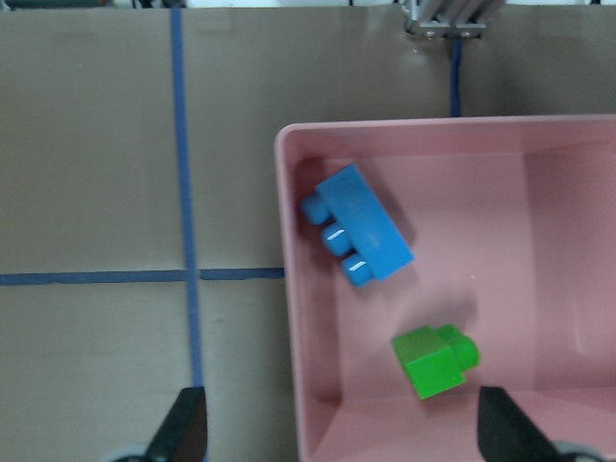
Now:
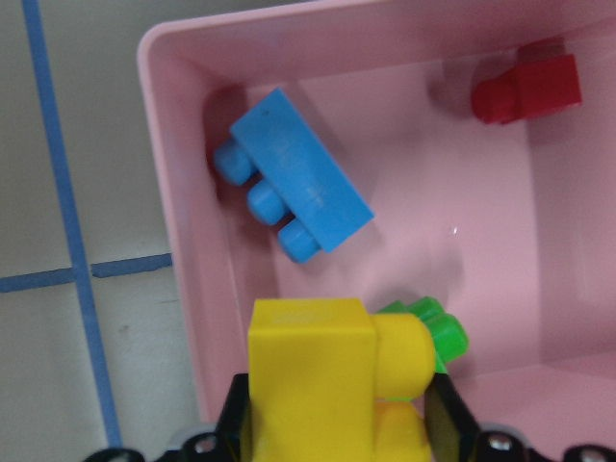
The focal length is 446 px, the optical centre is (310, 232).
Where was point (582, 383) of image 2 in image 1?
[563, 406]
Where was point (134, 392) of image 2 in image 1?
[216, 370]
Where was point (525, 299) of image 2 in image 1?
[524, 337]
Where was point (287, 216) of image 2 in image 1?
[350, 250]
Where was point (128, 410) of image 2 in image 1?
[210, 384]
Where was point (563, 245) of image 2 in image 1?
[558, 298]
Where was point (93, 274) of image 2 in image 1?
[200, 277]
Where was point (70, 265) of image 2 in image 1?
[184, 267]
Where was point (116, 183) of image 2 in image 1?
[227, 213]
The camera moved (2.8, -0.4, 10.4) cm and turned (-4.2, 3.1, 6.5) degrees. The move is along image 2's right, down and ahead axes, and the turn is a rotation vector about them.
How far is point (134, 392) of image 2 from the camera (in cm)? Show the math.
Same point in image 1: (216, 370)
Lens distortion: small
With the camera's turn undone = (216, 370) rotated by (4.2, -3.1, -6.5) degrees = (207, 347)
Parallax in x = 207 - 134 = 73 px
Pixels from centre = 207 - 310 = -103 px
Depth = (focal length * move right - pixels from centre * move ahead) / parallax = (446 * 2.8 - (-103) * 10.4) / 73 = (1248.8 - (-1071.2)) / 73 = 2320 / 73 = 31.8 cm
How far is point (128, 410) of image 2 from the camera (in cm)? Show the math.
Same point in image 1: (210, 384)
Lens distortion: small
With the camera's turn undone = (210, 384) rotated by (4.2, -3.1, -6.5) degrees = (203, 362)
Parallax in x = 203 - 128 = 75 px
Pixels from centre = 203 - 310 = -107 px
Depth = (focal length * move right - pixels from centre * move ahead) / parallax = (446 * 2.8 - (-107) * 10.4) / 75 = (1248.8 - (-1112.8)) / 75 = 2361.6 / 75 = 31.5 cm
